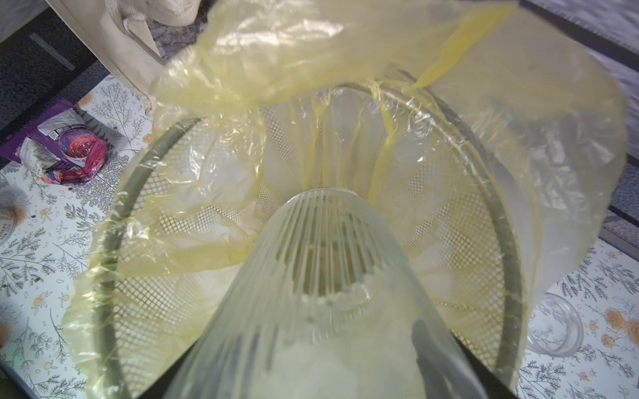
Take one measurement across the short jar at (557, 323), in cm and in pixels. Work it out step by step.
Actual span ≈ 9.3 cm
Endpoints: (550, 356), (564, 298)
Apparent span = √((564 - 550)² + (356 - 298)²) = 60 px
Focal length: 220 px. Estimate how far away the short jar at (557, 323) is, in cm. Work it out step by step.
Distance from the camera = focal length × actual span / apparent span = 220 × 9.3 / 60 = 34.1 cm
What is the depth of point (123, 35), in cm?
34.9
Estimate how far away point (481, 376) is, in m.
0.065
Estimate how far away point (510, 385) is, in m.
0.113
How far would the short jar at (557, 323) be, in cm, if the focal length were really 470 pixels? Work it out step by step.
Distance from the camera = focal length × actual span / apparent span = 470 × 9.3 / 60 = 72.8 cm
